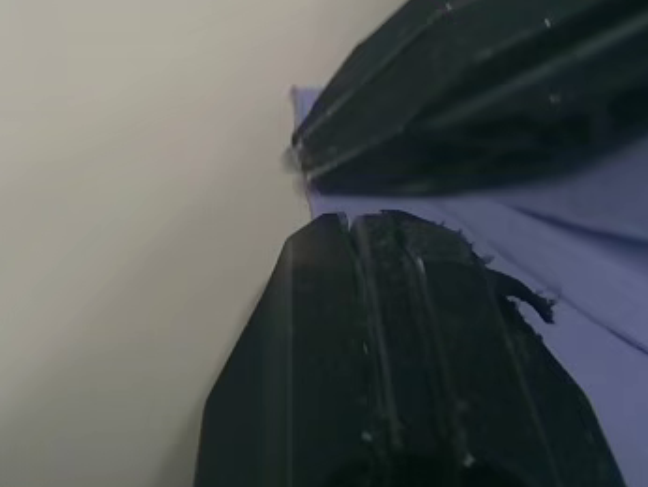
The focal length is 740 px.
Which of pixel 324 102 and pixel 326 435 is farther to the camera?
pixel 324 102

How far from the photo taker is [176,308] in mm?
93

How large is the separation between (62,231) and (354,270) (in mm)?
45

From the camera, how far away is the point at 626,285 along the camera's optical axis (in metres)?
0.099

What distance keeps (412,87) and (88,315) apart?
0.048m

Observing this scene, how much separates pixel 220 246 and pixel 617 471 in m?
0.055

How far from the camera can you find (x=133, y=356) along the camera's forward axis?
0.292 ft

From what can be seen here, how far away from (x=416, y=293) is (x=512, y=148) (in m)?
0.030

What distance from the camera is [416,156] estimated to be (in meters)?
0.092

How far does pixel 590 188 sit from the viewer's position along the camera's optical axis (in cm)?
10.2

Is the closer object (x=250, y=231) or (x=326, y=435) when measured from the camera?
(x=326, y=435)

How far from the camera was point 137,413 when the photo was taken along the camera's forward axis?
86mm

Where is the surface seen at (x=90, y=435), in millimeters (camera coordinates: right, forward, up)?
(-26, 84, -21)

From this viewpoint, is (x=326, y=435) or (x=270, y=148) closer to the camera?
(x=326, y=435)

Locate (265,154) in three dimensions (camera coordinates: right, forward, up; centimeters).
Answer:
(-0.9, 10.7, 1.3)

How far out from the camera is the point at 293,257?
0.081 m

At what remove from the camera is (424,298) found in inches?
2.73

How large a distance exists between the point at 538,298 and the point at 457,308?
0.030 metres

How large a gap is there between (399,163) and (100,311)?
0.042 meters

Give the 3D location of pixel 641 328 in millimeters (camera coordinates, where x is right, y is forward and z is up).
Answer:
(40, 95, -11)

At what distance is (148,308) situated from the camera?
0.092 meters
